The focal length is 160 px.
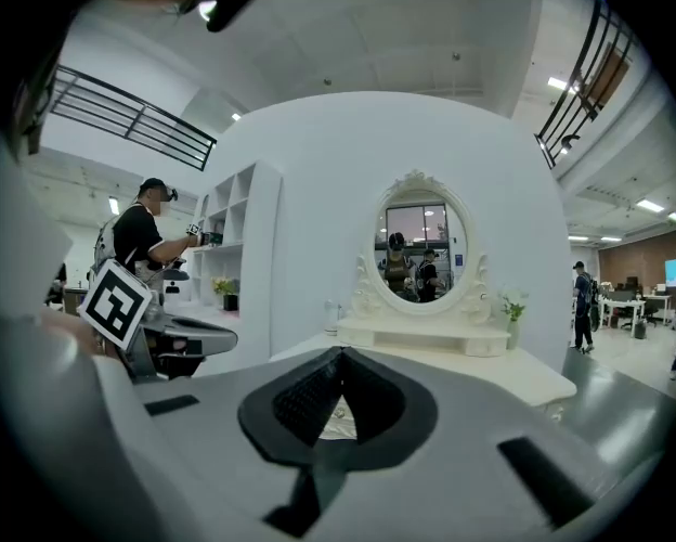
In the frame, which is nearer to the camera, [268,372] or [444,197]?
[268,372]

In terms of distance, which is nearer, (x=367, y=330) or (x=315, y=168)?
(x=367, y=330)

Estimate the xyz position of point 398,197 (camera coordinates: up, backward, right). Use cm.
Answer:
(38.7, -78.7, 31.6)

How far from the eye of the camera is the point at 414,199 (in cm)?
76.4

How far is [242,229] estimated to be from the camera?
1.191 m

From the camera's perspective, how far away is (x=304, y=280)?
1.029 m

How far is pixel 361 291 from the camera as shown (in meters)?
0.824

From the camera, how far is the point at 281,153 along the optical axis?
4.155 ft

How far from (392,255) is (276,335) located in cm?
96.3

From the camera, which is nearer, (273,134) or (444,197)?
(444,197)

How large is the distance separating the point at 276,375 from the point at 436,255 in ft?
2.723

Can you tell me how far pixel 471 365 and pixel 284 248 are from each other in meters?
1.209

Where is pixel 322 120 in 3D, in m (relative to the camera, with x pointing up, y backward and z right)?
(1.272, -1.088, -0.143)

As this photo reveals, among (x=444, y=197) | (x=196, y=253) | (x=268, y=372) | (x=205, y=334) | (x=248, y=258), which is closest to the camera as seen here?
(x=268, y=372)

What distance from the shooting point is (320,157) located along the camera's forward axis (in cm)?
105.2

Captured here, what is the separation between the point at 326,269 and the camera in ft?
3.155

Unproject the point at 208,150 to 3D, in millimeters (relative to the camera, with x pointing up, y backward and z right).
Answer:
(2400, -2317, -2622)

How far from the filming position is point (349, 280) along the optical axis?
0.891 metres

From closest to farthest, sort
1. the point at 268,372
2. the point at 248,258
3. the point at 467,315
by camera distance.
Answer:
the point at 268,372 < the point at 467,315 < the point at 248,258

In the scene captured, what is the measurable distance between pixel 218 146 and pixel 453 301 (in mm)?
3996

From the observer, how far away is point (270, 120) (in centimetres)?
147.0

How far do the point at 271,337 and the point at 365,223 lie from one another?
1.038 m

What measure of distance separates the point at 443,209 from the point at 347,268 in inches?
23.39
